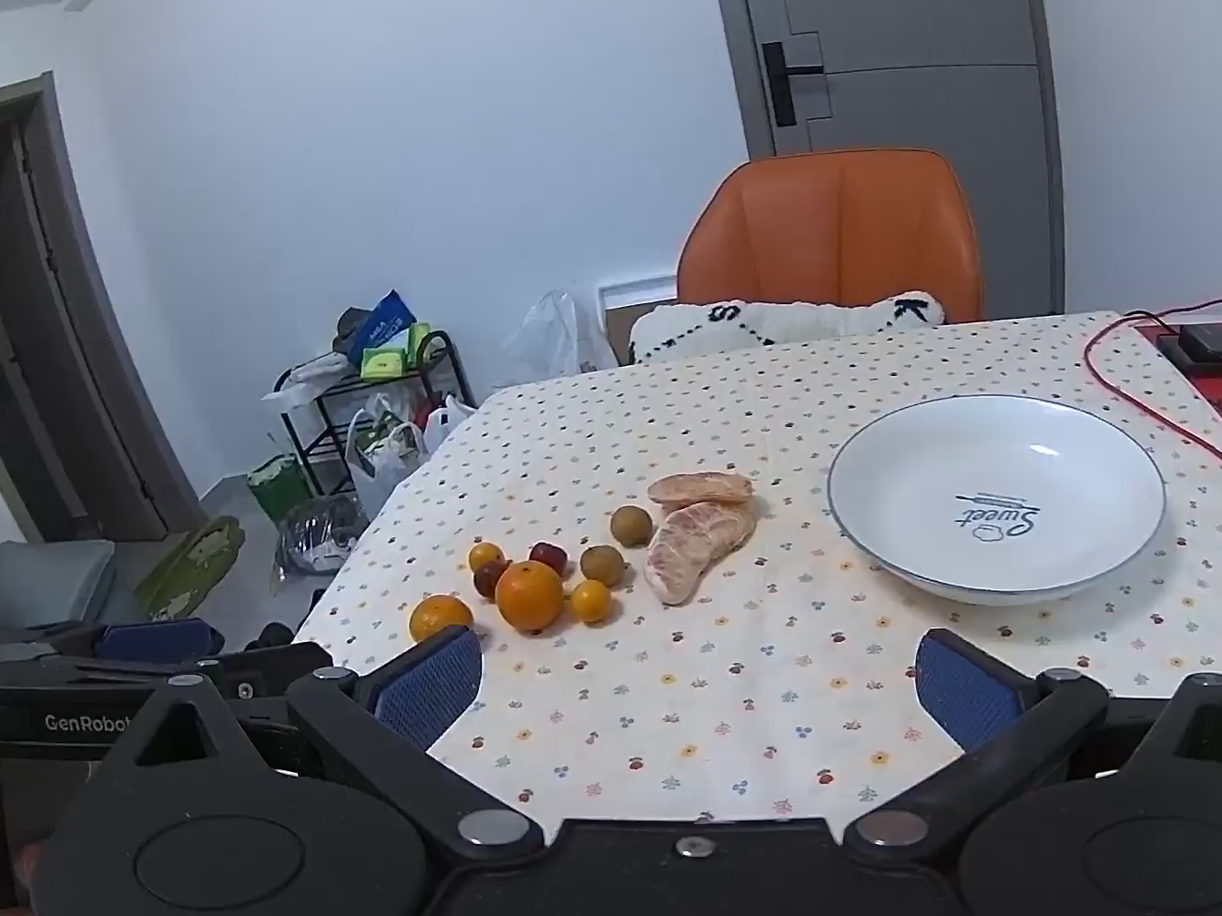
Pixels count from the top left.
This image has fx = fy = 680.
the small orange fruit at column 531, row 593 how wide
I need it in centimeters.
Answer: 4.1 centimetres
